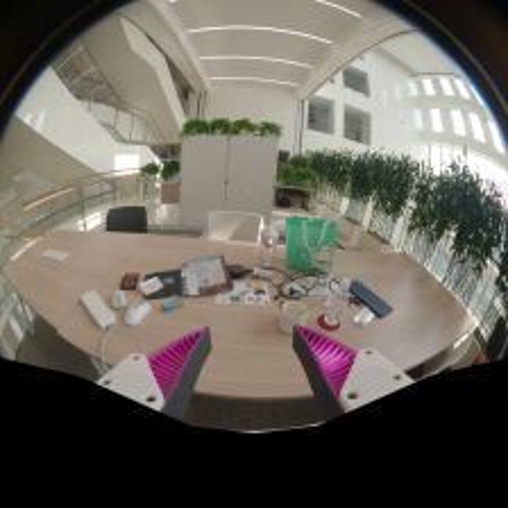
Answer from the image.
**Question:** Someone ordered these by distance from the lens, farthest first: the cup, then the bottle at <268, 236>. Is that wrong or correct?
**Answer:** Wrong.

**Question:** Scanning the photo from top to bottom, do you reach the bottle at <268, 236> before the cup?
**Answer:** Yes.

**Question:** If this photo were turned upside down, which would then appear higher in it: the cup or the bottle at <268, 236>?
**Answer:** The cup.

